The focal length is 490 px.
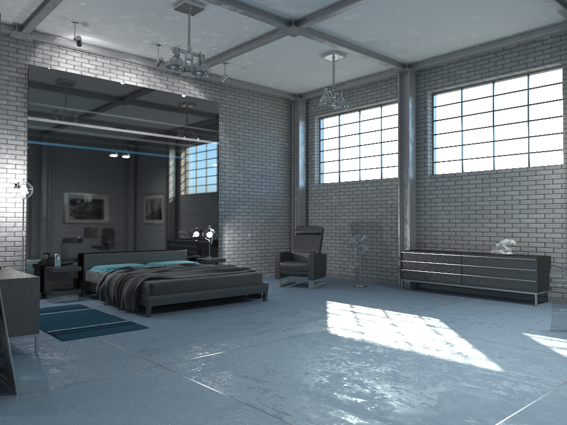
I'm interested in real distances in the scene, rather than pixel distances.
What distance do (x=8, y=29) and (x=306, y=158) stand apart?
6138 millimetres

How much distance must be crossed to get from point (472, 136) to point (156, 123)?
5455mm

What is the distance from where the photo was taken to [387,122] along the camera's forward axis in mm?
9618

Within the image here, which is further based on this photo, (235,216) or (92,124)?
(235,216)

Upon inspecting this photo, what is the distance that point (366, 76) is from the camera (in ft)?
31.1

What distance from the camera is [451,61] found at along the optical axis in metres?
8.25

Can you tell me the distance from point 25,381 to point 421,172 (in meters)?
7.09

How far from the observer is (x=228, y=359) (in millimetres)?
4160

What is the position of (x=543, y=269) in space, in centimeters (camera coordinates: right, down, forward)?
(369, 81, 697)

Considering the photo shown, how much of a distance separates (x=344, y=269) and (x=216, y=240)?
2.71 m

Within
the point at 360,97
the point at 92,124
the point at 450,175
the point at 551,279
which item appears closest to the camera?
the point at 551,279

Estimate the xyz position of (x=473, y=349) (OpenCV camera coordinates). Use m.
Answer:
(1.74, 1.26, 4.50)

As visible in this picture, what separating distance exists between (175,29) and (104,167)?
2.50 metres

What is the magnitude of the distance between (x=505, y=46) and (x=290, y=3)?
11.6ft

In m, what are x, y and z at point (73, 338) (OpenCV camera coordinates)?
(-2.07, 1.25, 4.86)

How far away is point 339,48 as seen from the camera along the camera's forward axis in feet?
25.1

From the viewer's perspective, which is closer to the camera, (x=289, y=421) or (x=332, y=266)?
(x=289, y=421)

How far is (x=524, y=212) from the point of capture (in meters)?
7.49

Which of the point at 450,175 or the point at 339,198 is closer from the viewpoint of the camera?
the point at 450,175

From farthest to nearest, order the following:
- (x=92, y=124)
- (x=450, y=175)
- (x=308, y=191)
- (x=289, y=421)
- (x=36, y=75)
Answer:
(x=308, y=191), (x=450, y=175), (x=92, y=124), (x=36, y=75), (x=289, y=421)

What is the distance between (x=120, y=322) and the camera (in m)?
5.63

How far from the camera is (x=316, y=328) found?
539cm

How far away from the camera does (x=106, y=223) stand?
801cm
